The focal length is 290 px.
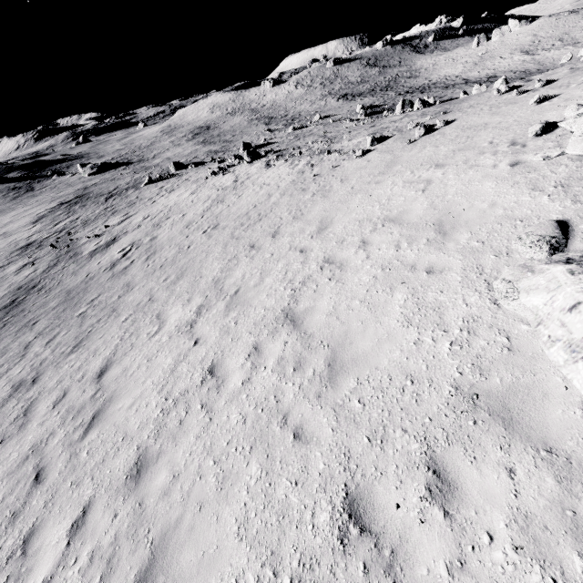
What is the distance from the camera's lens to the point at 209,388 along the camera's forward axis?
634cm

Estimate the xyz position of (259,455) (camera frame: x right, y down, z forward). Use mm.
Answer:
(-523, 2662, 4719)

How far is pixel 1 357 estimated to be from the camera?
11008 mm

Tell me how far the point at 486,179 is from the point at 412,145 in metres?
5.94

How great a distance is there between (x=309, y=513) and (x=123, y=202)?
36.2 meters

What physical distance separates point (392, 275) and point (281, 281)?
3111 mm

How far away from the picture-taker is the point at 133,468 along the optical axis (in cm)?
550

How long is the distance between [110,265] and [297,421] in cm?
1482

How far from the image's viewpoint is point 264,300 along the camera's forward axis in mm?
8047

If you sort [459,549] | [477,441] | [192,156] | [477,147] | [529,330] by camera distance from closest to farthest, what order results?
1. [459,549]
2. [477,441]
3. [529,330]
4. [477,147]
5. [192,156]

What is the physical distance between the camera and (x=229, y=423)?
5.43 meters

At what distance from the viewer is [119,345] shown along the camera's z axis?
910 cm

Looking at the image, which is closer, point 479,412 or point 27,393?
point 479,412

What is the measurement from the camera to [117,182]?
46094 mm

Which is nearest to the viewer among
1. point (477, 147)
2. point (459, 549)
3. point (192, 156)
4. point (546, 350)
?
point (459, 549)

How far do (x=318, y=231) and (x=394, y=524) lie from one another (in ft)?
26.2

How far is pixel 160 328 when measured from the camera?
9062mm

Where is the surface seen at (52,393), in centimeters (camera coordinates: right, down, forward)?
(-684, 290, 834)

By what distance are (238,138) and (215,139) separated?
26.3 ft

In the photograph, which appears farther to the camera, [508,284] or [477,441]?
[508,284]

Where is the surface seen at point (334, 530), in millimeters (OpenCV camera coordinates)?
(535, 2954, 3602)

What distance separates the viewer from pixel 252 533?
3.94 m

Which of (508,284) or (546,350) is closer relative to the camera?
(546,350)
